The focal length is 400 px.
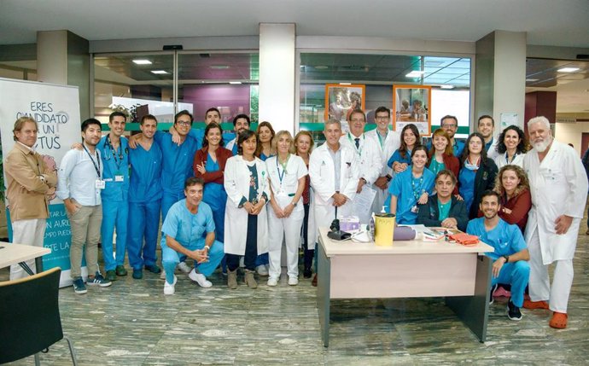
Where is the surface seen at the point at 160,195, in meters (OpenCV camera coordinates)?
(-1.43, 0.14, 4.21)

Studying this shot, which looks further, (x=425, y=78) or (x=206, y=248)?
(x=425, y=78)

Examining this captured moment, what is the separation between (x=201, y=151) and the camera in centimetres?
402

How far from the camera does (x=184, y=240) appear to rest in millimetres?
3738

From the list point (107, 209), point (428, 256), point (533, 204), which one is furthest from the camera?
point (107, 209)

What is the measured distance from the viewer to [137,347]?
104 inches

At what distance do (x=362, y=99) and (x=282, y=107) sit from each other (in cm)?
147

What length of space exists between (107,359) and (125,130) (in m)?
4.80

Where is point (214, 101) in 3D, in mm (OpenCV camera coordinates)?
(-1344, -1380, 6684)

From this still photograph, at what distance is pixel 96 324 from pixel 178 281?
1060mm

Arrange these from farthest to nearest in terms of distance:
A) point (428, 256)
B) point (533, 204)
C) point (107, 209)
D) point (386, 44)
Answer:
point (386, 44)
point (107, 209)
point (533, 204)
point (428, 256)

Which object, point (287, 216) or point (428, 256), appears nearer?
point (428, 256)

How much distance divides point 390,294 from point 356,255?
383 mm

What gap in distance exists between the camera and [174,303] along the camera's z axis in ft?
11.3

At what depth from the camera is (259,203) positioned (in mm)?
3750

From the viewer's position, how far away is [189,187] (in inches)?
142

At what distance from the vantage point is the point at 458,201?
3473mm

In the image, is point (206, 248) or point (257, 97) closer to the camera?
point (206, 248)

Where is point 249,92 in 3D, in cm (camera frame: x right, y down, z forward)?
(-74, -150, 658)

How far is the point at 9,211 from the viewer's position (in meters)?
3.22

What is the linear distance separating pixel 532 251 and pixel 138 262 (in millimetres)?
3734

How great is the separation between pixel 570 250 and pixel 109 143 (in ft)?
13.7

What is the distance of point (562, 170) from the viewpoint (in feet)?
10.1
